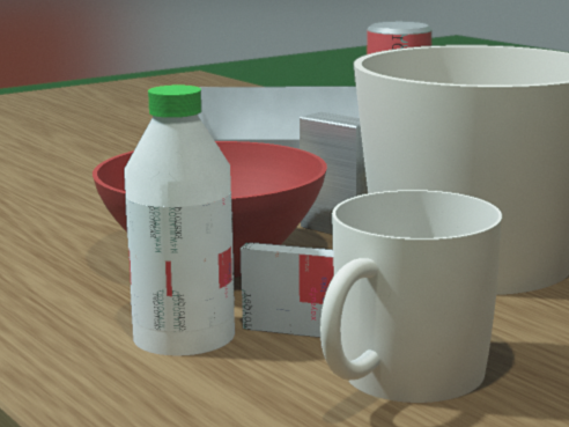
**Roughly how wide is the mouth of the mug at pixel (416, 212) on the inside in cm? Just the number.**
8.8

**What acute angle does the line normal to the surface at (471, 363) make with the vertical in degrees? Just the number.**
83

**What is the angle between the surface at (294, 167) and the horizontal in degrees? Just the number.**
68

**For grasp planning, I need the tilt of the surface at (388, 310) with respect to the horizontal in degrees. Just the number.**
87

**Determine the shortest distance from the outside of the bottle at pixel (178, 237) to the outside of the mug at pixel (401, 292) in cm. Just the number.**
7.0

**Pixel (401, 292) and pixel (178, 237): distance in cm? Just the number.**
13.9

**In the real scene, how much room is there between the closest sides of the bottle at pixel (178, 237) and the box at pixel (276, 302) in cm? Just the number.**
0.5

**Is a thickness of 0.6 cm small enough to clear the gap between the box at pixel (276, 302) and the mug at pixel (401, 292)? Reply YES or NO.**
YES

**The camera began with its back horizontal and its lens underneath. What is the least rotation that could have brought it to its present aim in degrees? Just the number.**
73

